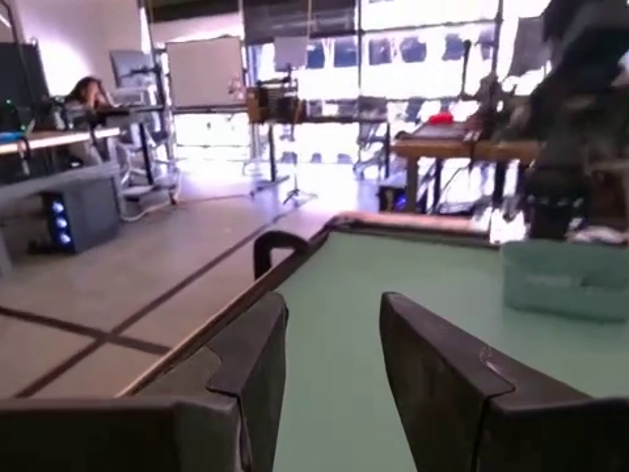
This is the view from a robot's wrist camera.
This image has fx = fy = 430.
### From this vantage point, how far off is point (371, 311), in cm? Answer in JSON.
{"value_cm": 53.4}

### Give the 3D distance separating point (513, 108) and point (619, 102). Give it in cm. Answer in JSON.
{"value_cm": 9.7}

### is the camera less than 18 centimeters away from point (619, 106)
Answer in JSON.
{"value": false}

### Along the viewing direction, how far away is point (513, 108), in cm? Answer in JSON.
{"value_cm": 47.9}

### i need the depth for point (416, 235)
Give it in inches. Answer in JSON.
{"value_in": 30.7}

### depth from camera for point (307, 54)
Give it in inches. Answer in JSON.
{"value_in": 151.4}

